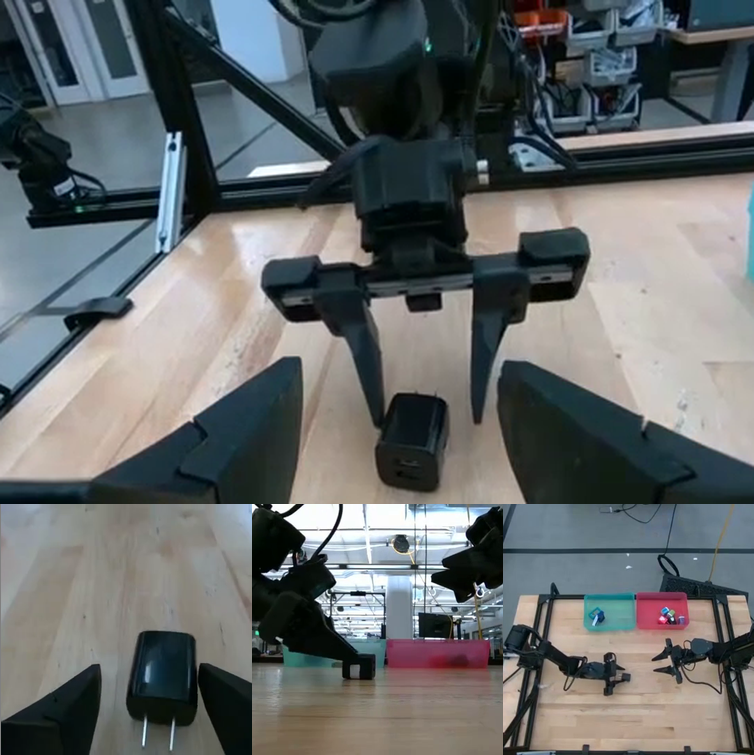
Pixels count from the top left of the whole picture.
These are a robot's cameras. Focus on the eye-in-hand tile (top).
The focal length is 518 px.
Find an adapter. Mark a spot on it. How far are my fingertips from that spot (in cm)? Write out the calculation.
Where the fingertips would meet: pixel (396, 381), depth ≈ 10.9 cm
Adapter: pixel (413, 438), depth ≈ 25.4 cm
Forward = object depth - fingertip depth = 25.4 - 10.9 = 14.5 cm
Right of the fingertips ≈ 2.3 cm
Down from the fingertips ≈ 5.3 cm
Straight-line distance = sqrt(forward^2 + right^2 + down^2) = sqrt(14.5^2 + 2.3^2 + 5.3^2) = 15.6 cm
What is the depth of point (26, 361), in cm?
41.9
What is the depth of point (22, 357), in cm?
42.1
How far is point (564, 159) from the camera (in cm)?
56.2
